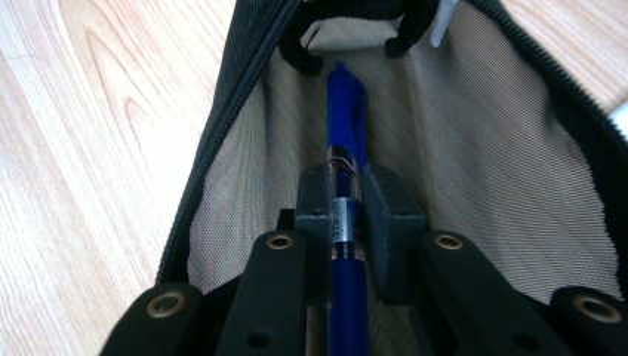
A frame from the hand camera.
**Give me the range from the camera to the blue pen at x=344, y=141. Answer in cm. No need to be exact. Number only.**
12

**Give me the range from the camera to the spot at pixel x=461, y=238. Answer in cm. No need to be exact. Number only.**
7

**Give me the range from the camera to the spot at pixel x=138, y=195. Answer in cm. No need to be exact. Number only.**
15

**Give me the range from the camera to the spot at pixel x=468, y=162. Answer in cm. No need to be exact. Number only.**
14

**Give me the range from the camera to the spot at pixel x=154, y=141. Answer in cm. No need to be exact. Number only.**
16

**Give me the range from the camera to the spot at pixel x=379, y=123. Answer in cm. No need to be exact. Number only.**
15

